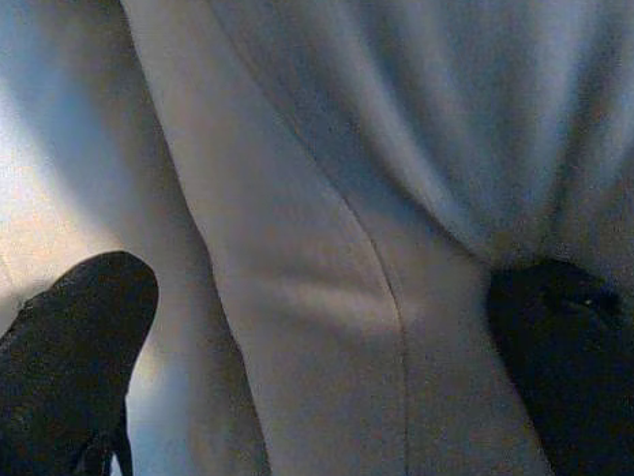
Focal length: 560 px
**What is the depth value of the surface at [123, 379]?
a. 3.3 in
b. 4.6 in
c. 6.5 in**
a

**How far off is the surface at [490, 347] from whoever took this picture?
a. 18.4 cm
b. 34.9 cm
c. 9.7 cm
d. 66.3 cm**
c

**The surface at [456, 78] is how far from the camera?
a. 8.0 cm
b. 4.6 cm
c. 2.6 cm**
a

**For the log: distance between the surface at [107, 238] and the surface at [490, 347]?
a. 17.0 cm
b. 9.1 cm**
b

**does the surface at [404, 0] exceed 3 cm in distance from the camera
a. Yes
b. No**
a

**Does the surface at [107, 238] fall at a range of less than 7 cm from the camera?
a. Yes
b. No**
b

